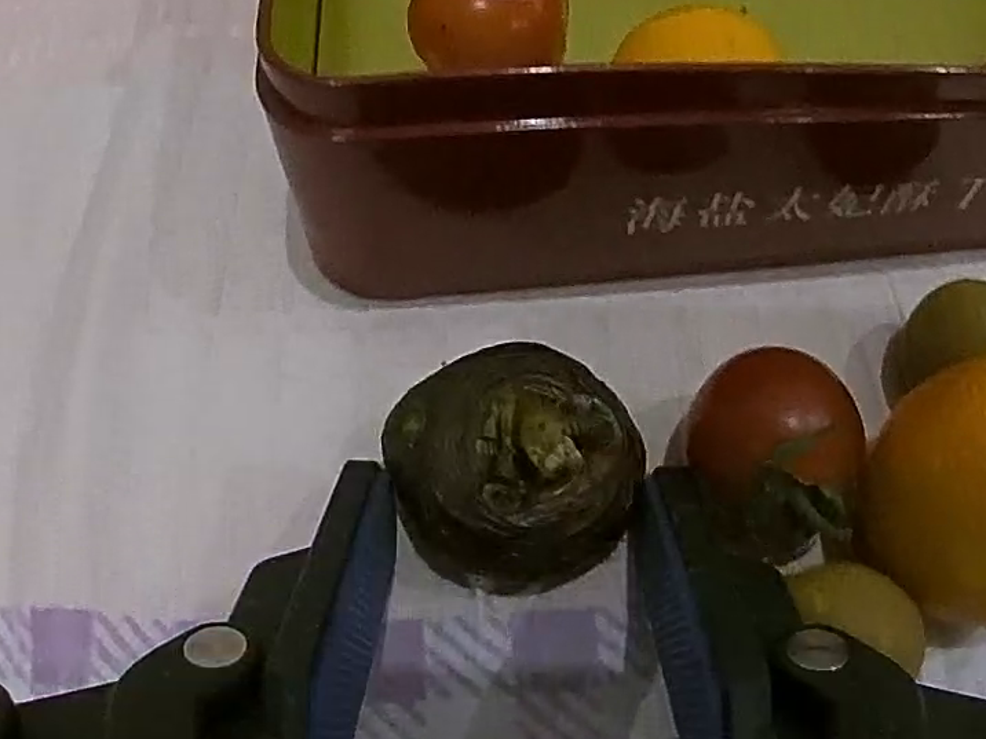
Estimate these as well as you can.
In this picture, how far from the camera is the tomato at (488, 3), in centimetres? 14.9 cm
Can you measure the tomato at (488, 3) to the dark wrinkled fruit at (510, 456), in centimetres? 8.4 cm
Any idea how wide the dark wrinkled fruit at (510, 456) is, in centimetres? 3.4 cm
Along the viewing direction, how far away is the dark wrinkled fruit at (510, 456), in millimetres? 109 mm
